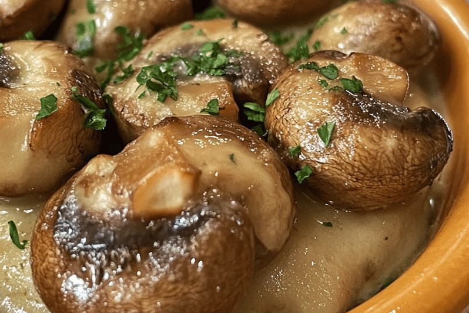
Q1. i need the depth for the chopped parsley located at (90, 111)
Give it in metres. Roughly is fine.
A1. About 0.19 m from the camera.

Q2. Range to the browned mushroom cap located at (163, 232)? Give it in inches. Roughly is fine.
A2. Roughly 6 in from the viewpoint.

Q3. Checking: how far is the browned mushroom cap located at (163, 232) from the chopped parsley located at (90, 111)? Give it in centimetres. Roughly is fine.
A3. Best guess: 3 cm.

